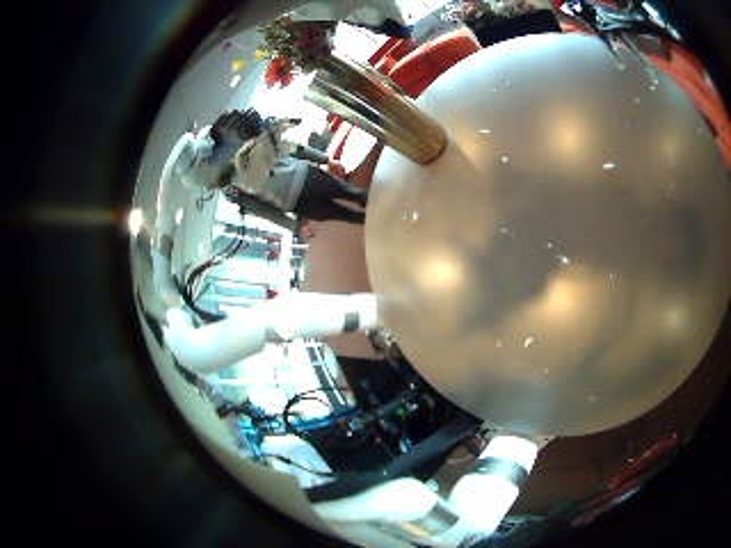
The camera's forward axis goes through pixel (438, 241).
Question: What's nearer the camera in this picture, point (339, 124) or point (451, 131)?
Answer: Should be point (451, 131).

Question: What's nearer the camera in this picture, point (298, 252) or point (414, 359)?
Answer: Should be point (414, 359).

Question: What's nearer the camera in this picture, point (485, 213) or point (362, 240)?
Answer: Should be point (485, 213).

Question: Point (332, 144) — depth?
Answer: Around 226 centimetres.

